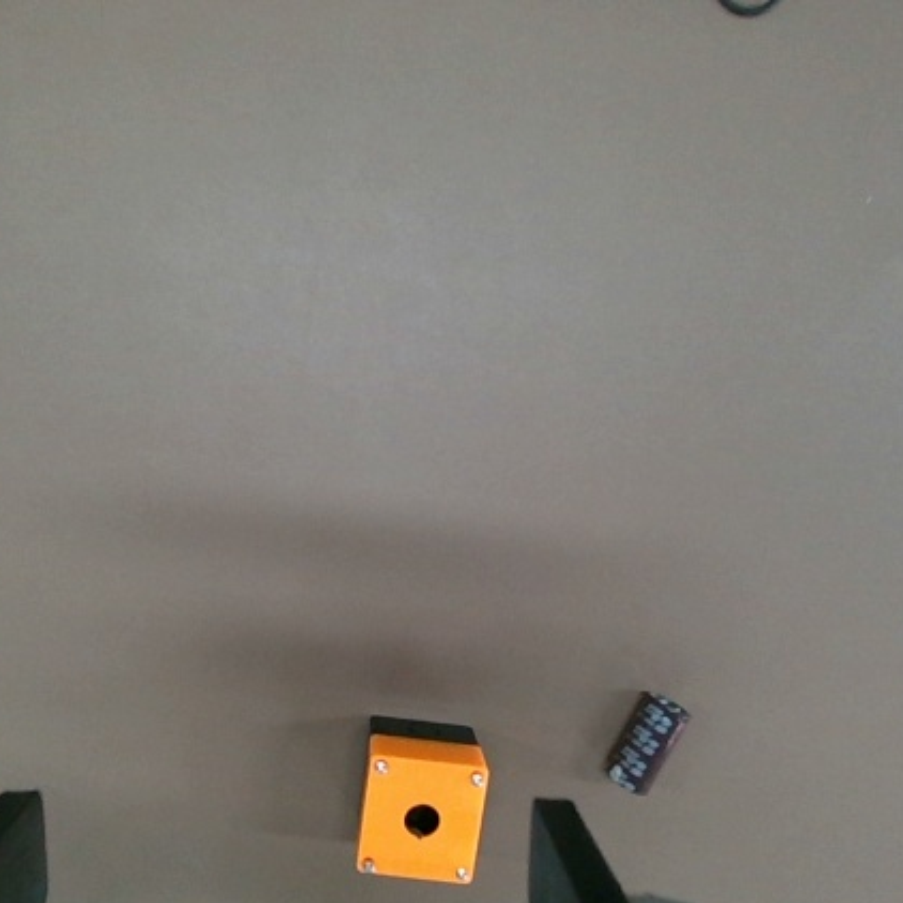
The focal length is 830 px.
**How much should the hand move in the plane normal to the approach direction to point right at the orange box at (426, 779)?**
right by 6.1 cm, down by 14.0 cm

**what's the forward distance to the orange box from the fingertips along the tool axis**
around 32.7 cm

